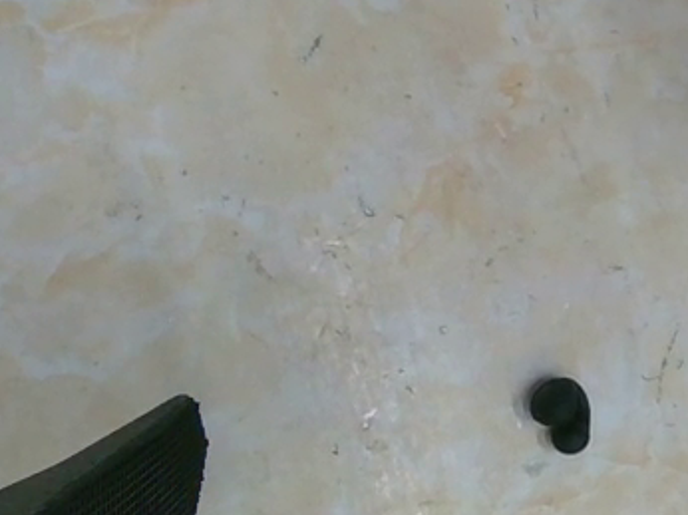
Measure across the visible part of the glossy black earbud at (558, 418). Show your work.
Real span ≈ 2.5 cm
Endpoints: (558, 376), (558, 450)
Span in pixels = 450 - 376 = 74 px
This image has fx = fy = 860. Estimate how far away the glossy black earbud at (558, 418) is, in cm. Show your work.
Depth = focal length × real span / span in pixels = 860 × 2.5 / 74 = 29.1 cm
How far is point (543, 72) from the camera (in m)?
0.306
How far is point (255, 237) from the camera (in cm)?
25.6
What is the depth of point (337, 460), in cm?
26.6
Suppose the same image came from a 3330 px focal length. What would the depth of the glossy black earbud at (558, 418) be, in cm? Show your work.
Depth = focal length × real span / span in pixels = 3330 × 2.5 / 74 = 112.5 cm
